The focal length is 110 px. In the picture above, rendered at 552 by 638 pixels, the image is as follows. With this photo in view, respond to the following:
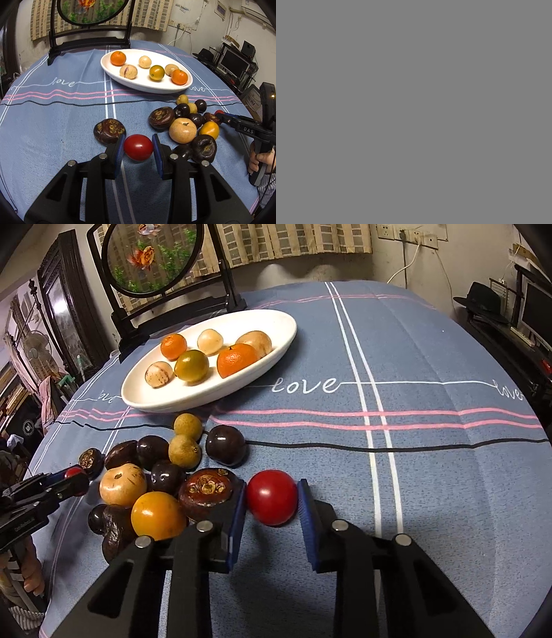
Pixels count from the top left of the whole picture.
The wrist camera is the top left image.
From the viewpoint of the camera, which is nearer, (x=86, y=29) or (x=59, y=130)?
(x=59, y=130)

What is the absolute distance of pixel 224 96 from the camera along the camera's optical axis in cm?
28.7

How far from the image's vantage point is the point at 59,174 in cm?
4.8

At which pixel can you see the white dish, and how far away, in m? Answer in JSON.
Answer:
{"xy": [189, 81], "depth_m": 0.251}

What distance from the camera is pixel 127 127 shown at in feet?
0.526

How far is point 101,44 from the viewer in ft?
1.252

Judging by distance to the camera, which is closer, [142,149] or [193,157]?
[142,149]

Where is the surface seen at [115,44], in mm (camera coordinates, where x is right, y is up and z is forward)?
(-98, 288, 402)

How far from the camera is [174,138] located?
143mm

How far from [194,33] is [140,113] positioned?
56.98 inches

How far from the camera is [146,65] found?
28.8cm

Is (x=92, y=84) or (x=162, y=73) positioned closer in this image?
(x=92, y=84)

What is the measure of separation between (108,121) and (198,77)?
0.355 metres

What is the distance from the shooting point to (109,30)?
1.126ft

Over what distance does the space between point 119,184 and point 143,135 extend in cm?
6.7

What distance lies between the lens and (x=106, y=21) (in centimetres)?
31.1

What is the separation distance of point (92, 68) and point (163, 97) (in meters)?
0.214

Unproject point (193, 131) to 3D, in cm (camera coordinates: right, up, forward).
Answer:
(8.1, -3.3, 13.8)
